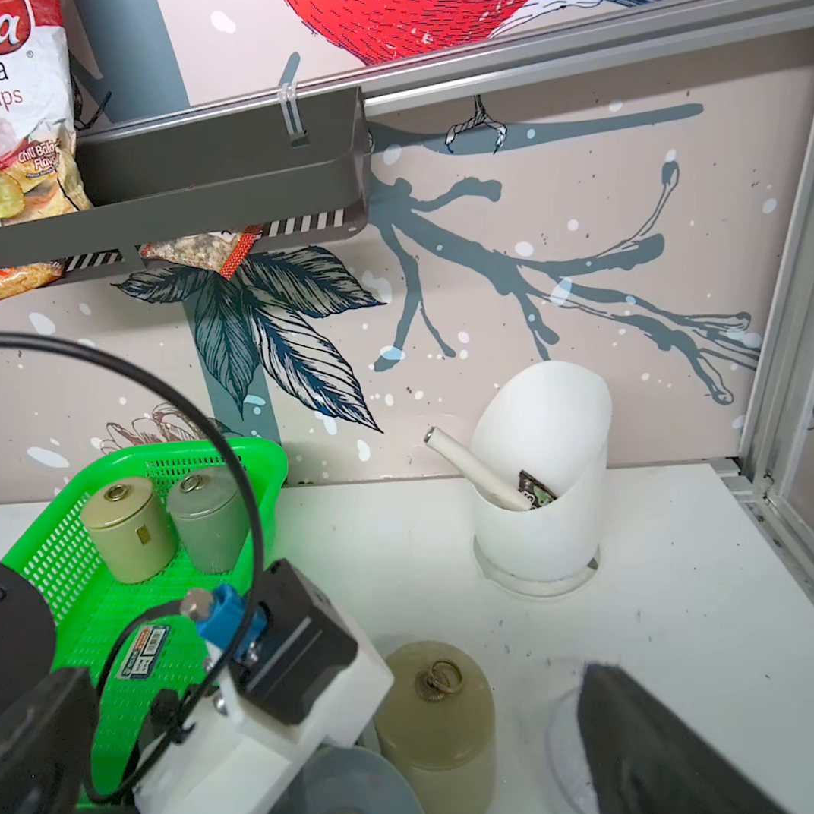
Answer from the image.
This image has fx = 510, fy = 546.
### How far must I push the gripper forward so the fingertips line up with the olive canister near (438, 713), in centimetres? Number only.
14.1

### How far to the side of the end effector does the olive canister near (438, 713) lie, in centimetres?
right: 6.4

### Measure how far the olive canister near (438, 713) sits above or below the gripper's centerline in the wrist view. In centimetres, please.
down: 21.6

